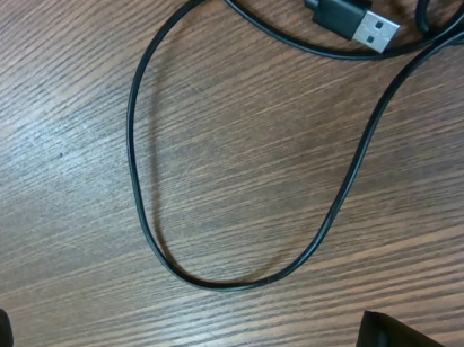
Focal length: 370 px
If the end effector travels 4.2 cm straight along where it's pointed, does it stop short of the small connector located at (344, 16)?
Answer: yes
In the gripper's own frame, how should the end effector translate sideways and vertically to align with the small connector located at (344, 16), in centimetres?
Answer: right 5.6 / up 7.6
